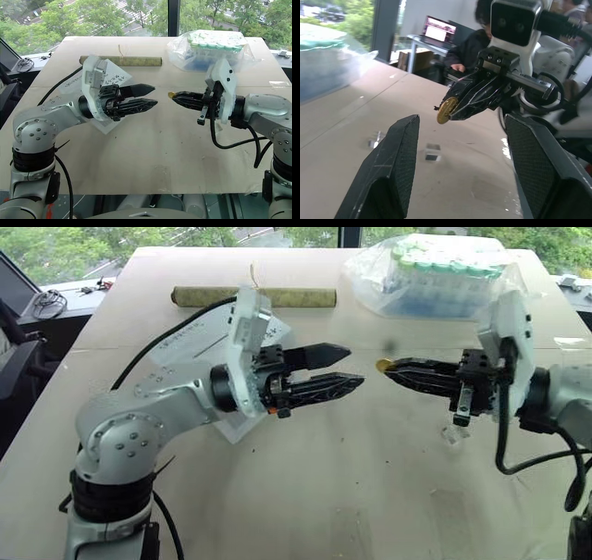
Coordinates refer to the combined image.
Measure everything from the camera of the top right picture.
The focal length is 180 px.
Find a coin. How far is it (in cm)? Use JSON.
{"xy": [447, 110], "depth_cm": 14.6}
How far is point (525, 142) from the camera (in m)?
0.078
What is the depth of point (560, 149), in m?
0.065
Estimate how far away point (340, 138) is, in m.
0.327
